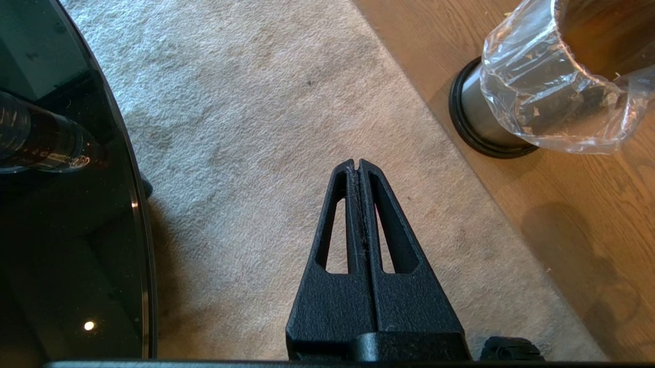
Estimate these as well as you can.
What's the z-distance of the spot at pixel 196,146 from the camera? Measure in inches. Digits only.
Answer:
27.4
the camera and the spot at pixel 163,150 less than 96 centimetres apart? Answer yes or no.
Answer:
Yes.
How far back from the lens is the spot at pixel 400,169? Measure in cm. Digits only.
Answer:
70.2
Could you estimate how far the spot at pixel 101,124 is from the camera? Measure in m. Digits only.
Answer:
0.231
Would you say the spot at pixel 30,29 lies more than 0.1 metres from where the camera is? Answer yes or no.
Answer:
Yes.
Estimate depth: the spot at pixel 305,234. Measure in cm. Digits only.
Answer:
68.0
